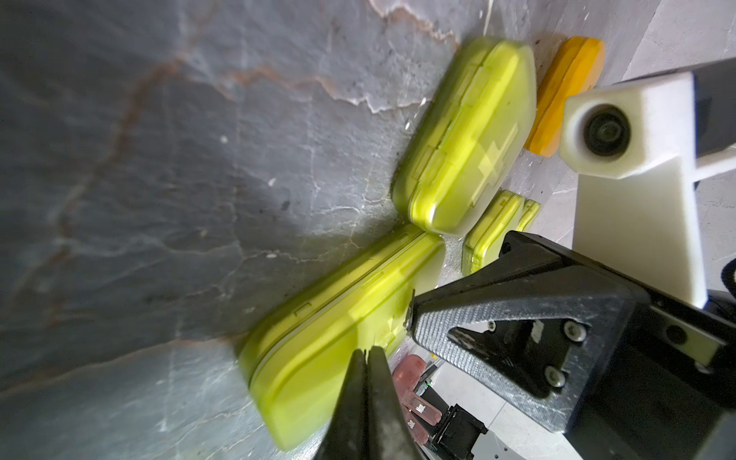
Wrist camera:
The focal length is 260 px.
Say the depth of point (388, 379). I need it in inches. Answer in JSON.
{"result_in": 3.1}

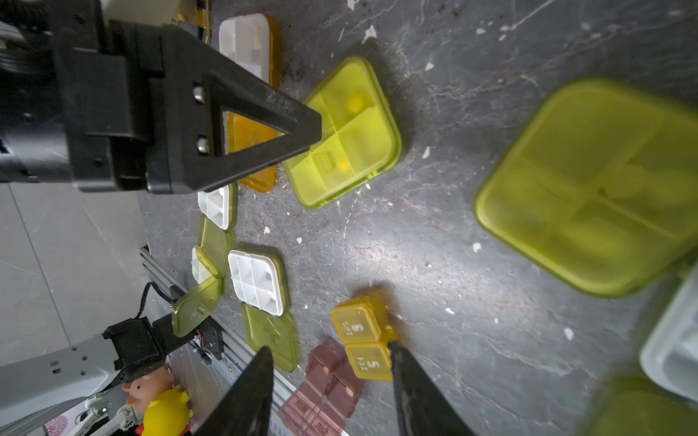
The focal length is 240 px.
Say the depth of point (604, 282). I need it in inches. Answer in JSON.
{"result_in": 4.1}

